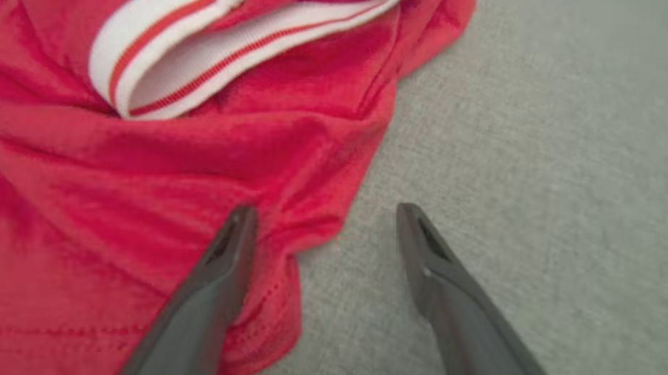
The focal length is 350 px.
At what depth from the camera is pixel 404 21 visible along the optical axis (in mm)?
139

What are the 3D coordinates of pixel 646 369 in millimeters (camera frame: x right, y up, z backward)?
(90, -52, -97)

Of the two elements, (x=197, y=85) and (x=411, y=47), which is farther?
(x=411, y=47)

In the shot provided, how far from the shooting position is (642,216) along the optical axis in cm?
12.4

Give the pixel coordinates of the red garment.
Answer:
(55, 167)

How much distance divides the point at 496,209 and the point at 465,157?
2.1 centimetres

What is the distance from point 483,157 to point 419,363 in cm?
7.4

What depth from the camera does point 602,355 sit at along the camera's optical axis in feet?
0.318

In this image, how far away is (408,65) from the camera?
0.468 ft

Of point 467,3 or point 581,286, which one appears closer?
point 581,286

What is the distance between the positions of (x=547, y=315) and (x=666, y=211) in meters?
0.073

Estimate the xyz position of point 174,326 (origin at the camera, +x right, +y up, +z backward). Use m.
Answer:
(-0.029, -0.026, -0.065)

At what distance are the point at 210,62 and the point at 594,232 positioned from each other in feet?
0.449

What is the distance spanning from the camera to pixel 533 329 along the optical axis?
98 millimetres

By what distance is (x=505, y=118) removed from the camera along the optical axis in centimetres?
14.0

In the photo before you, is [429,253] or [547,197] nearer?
[429,253]

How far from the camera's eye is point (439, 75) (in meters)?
0.148

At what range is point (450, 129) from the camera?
0.132 metres
